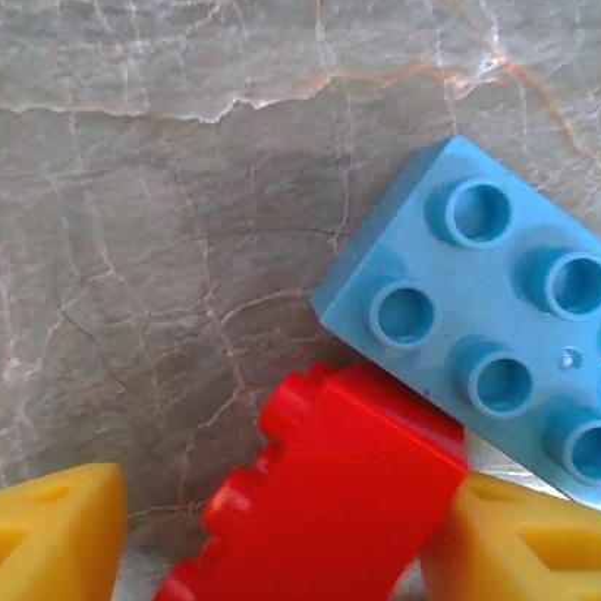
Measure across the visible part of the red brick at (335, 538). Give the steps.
Real size ≈ 2.5 cm
Edges: (228, 475), (400, 577)
Size in the image = √((400 − 228)² + (577 − 475)²) = 200 px
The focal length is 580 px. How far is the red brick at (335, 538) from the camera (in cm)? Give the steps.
Depth = focal length × real size ÷ size in the image = 580 × 2.5 ÷ 200 = 7.2 cm
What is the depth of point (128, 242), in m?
0.097
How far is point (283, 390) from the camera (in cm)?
7.3
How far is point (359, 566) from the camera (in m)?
0.071
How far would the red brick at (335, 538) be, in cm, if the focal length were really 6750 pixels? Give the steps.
Depth = focal length × real size ÷ size in the image = 6750 × 2.5 ÷ 200 = 84.4 cm
